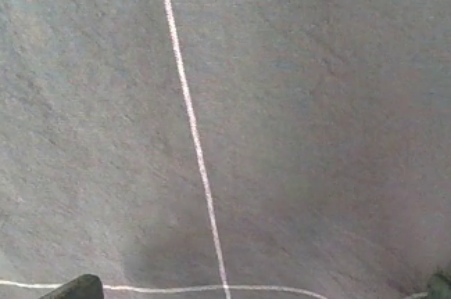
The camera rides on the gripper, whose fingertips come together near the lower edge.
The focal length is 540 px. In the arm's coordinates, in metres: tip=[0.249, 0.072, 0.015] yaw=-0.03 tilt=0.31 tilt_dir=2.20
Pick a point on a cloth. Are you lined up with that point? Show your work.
Cloth: at (281, 100)
Where the gripper would land: (269, 266)
Error right in the image ≈ 0.002 m
Error up in the image ≈ 0.051 m
Image right, in the arm's axes = (cos(yaw), sin(yaw)) = (cos(-0.03), sin(-0.03)) = (1.000, -0.030)
Image up, in the arm's axes = (-sin(yaw), cos(yaw)) = (0.030, 1.000)
Move = error right × image right + error up × image up = 0.002 × (1.000, -0.030) + 0.051 × (0.030, 1.000) = (0.004, 0.051) m
Goal = tip + move = (0.249, 0.072) + (0.004, 0.051) = (0.253, 0.123) m
Distance to move = √(0.004² + 0.051²) = 0.051 m
Lined up (within 0.02 m)? 0.051 ≥ 0.02, so no
